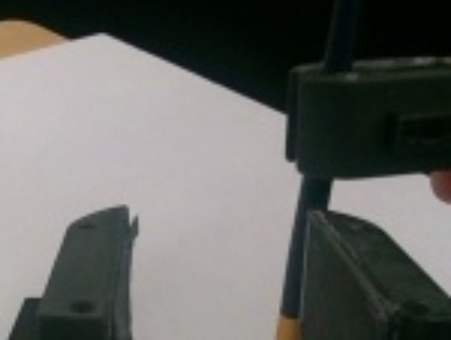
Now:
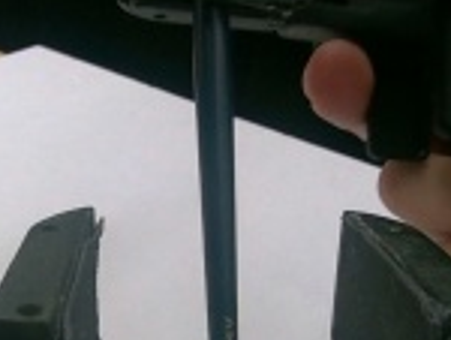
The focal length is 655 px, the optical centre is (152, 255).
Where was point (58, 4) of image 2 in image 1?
out of view
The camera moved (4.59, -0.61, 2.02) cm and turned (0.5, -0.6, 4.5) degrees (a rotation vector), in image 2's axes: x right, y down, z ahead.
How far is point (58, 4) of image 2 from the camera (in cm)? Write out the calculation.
In image 1: out of view, so can't triangulate
Depth by eye ≈ 133.7 cm
